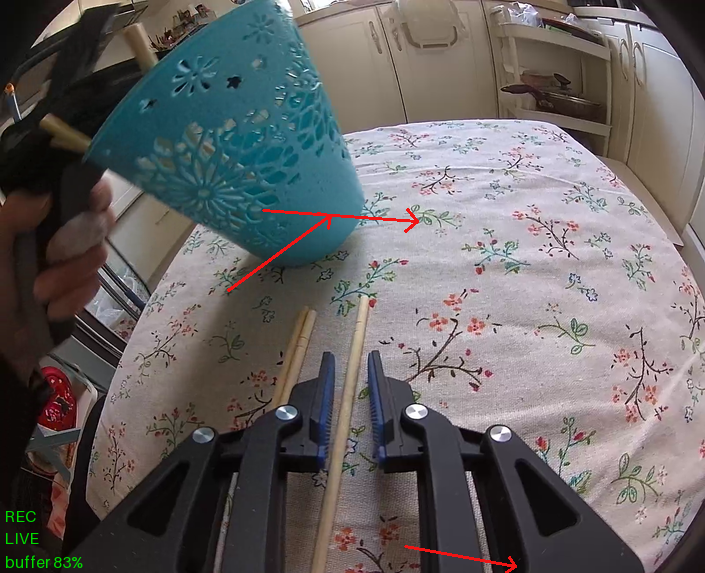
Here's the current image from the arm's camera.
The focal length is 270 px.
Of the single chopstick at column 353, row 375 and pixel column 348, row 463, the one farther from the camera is the single chopstick at column 353, row 375.
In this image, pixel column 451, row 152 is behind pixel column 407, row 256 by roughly 7.5 cm.
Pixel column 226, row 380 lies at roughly 14.4 cm from the camera.
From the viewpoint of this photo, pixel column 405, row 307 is 14.5 cm away.
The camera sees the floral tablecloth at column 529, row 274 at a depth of 13.3 cm.
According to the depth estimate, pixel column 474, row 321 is 12.7 cm from the camera.
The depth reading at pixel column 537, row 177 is 18.5 cm.
